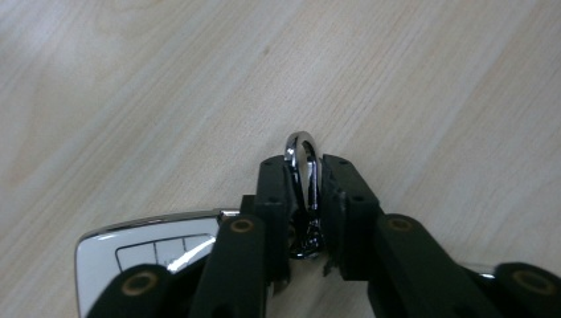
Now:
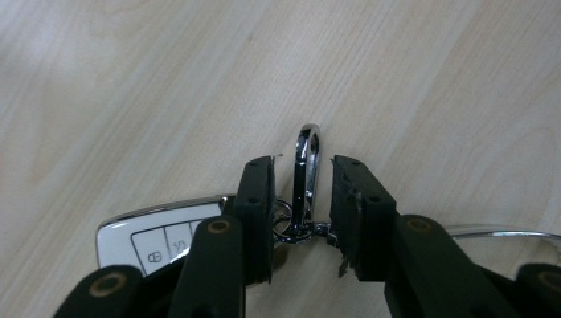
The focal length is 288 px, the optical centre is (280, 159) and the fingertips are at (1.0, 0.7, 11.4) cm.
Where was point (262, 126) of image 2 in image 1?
[271, 146]
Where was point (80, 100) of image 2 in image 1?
[75, 97]
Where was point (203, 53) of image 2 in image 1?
[214, 62]
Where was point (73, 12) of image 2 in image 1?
[80, 5]
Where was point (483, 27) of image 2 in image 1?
[510, 65]
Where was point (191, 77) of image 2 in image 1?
[198, 86]
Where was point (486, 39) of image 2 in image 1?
[513, 77]
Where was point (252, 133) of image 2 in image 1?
[259, 152]
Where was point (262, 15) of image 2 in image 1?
[281, 29]
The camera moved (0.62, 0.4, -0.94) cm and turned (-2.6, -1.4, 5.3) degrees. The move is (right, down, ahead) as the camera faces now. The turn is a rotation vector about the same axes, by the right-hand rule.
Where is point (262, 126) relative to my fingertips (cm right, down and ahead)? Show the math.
In image 1: (271, 146)
Lens distortion: small
Without the rotation = (271, 146) rotated by (2.6, 1.4, -5.3) degrees = (276, 133)
Disparity in x = 276 - 262 = 14 px
Pixels from centre = 276 - 280 = -4 px
Depth = (focal length * move right - pixels from centre * move ahead) / disparity = (288 * 0.62 - (-4) * (-0.94)) / 14 = (178.56 - 3.76) / 14 = 174.8 / 14 = 12.5 cm
Right of the camera = (x - centre x) * depth / focal length = (262 - 280) * 12.5 / 288 = -0.8 cm
Down from the camera = (y - centre y) * depth / focal length = (126 - 159) * 12.5 / 288 = -1.4 cm
From the fingertips = (right, down, depth) - fingertips = (-0.8, -1.4, 12.5) - (1.0, 0.7, 11.4) = (-1.8, -2.1, 1.1) cm
Would the fingertips close on that exact spot? no
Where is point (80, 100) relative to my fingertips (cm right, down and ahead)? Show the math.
In image 1: (75, 97)
Lens distortion: small
Without the rotation = (75, 97) rotated by (2.6, 1.4, -5.3) degrees = (78, 103)
Disparity in y = 103 - 100 = 3 px, too small to triangulate
Estimated depth ~ 13.6 cm
Right of the camera ~ -9.6 cm
Down from the camera ~ -2.8 cm
From the fingertips = (right, down, depth) - fingertips = (-9.6, -2.8, 13.6) - (1.0, 0.7, 11.4) = (-10.6, -3.5, 2.2) cm
Would the fingertips close on that exact spot? no
